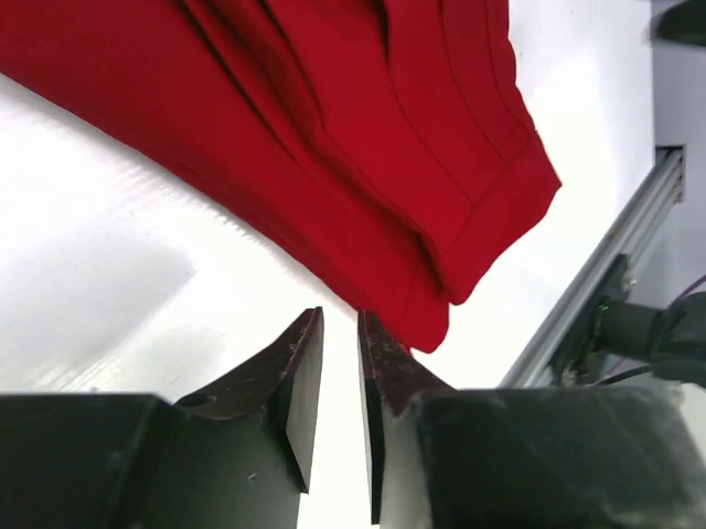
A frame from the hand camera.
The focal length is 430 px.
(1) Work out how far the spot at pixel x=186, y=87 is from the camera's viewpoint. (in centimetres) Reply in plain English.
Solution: Its depth is about 15.1 centimeters.
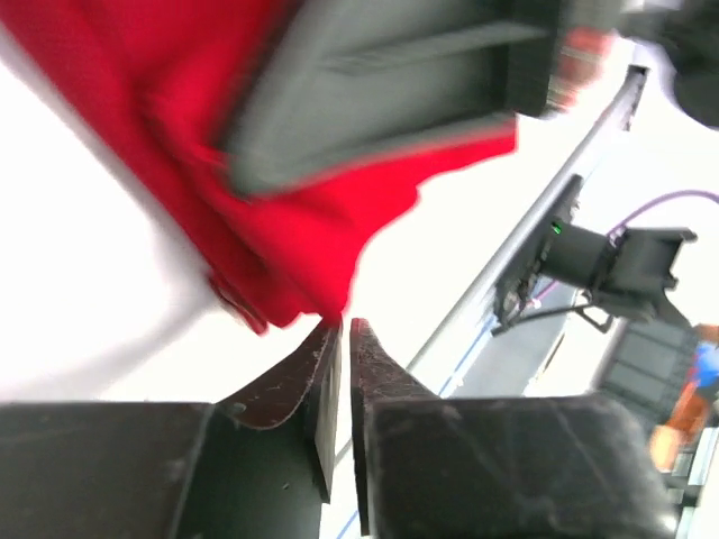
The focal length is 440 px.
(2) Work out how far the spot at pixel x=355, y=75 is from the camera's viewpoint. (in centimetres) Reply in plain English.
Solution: Its depth is about 10.6 centimeters.
